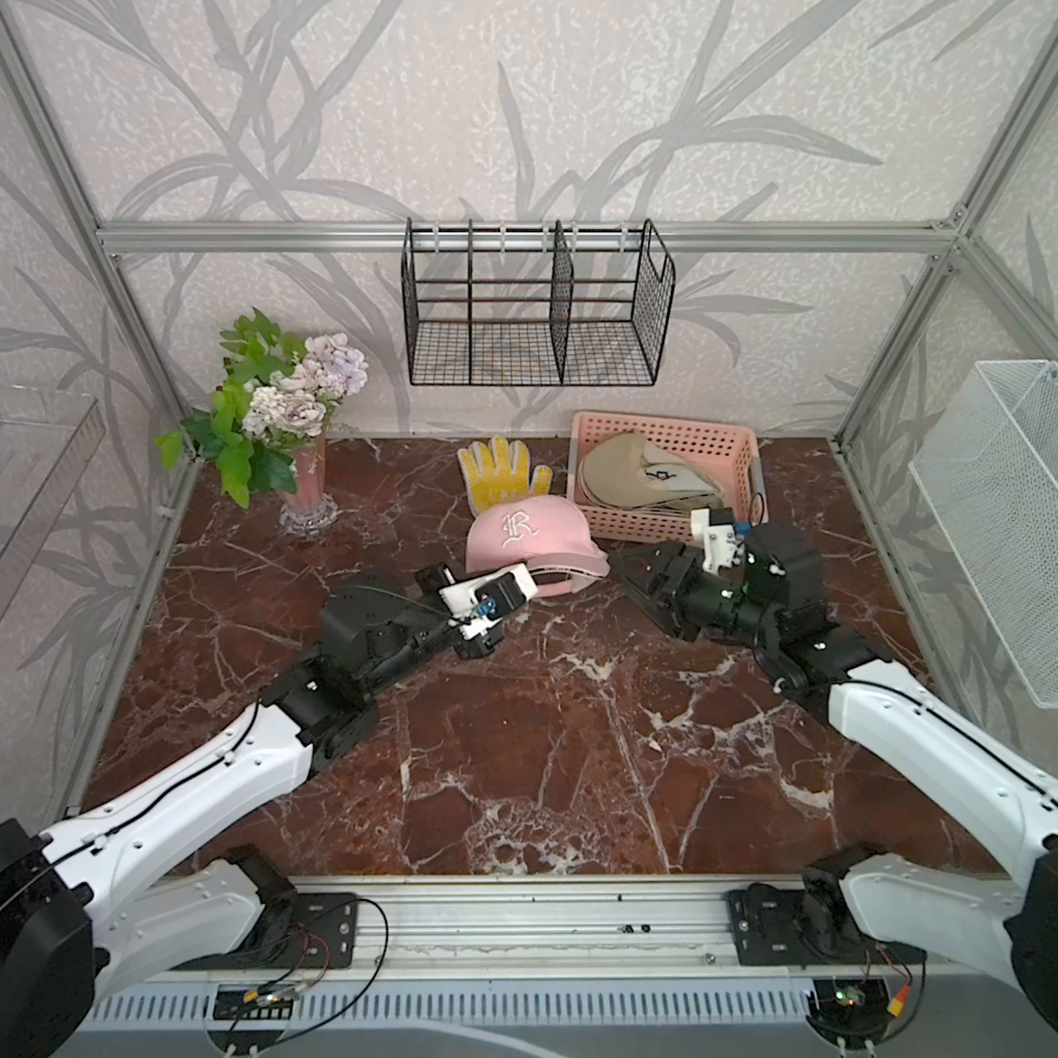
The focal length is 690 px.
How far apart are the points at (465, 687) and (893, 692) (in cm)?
53.5
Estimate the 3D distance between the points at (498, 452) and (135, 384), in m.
0.60
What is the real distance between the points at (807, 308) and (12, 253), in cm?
109.8
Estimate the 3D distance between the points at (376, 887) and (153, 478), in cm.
75.3
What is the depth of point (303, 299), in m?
1.06
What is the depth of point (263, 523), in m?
1.12
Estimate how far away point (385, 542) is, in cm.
108.9
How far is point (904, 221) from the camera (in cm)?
96.7
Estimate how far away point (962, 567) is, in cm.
81.2
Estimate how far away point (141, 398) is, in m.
1.12
